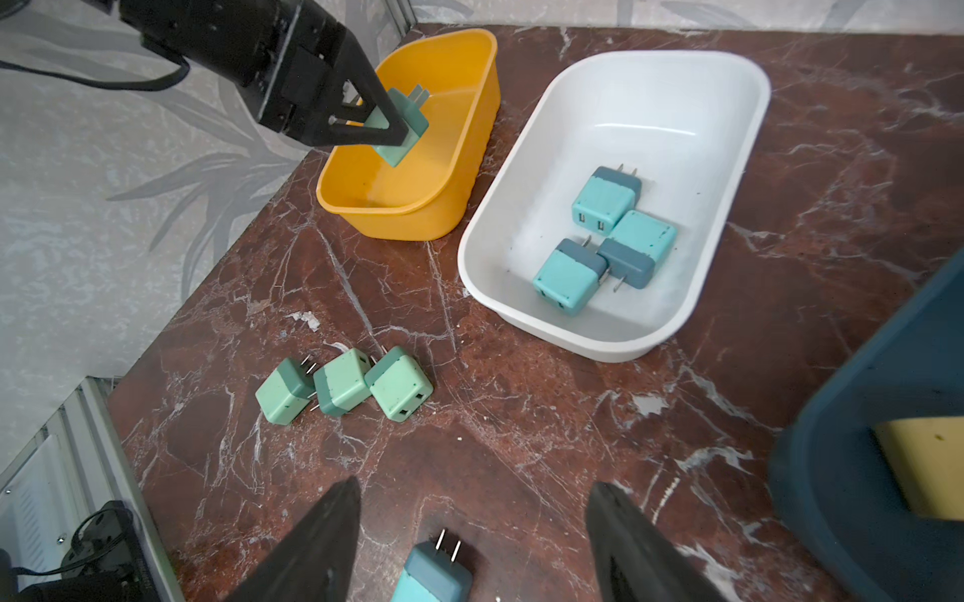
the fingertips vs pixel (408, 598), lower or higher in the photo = Higher
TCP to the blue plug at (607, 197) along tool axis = 228 mm
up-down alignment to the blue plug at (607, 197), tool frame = Up 36 mm
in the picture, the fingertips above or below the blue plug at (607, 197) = Below
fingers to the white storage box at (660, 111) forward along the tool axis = 289 mm
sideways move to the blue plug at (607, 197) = Right 112 mm
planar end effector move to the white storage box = Right 171 mm and up 96 mm
